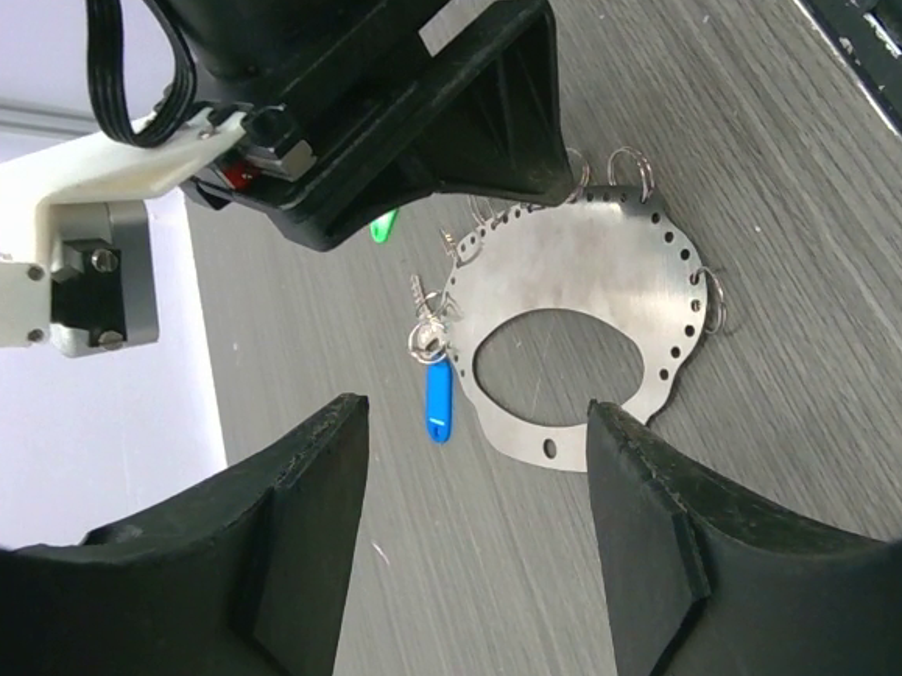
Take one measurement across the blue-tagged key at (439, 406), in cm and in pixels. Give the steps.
Actual size ~ 4.4 cm
Edges: (439, 363), (439, 443)
Size in pixels = 443 - 363 = 80 px
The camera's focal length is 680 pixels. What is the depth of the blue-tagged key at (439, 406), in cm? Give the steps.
Depth = focal length * actual size / size in pixels = 680 * 4.4 / 80 = 37.4 cm
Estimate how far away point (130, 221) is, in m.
0.161
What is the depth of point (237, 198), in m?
0.182
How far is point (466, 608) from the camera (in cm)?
35.8
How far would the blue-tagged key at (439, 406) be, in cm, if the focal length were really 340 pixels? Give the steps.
Depth = focal length * actual size / size in pixels = 340 * 4.4 / 80 = 18.7 cm
